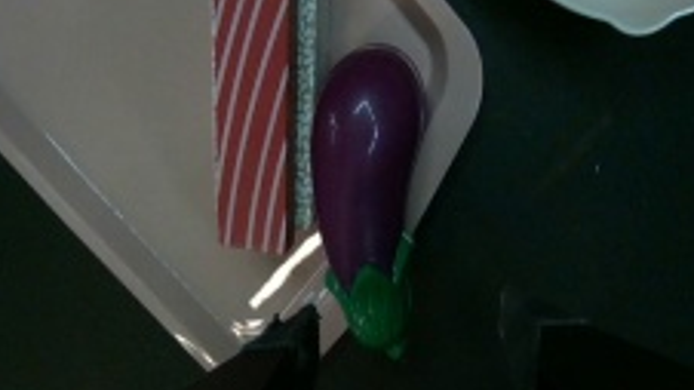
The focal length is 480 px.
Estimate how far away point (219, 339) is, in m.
0.218
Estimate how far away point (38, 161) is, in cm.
21.0
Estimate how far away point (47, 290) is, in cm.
23.3
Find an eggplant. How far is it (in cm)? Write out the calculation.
Location: (373, 109)
Edge pixels: (313, 195), (402, 202)
Apparent span = √((402 − 313)² + (202 − 195)²) = 89 px
Physical span ≈ 3.1 cm
Distance = focal length × physical span / apparent span = 480 × 3.1 / 89 = 16.7 cm
